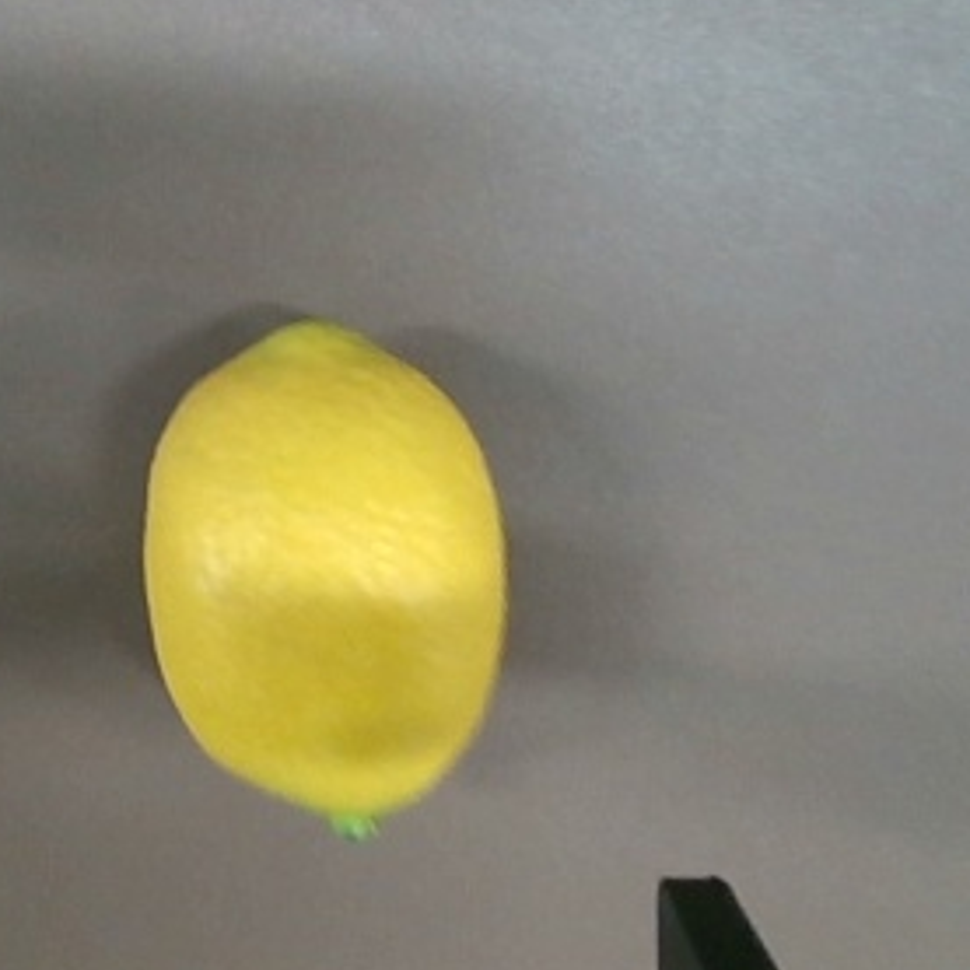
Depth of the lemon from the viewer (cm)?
21.4 centimetres
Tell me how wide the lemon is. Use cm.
6.0 centimetres
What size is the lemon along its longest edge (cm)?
8.5 centimetres
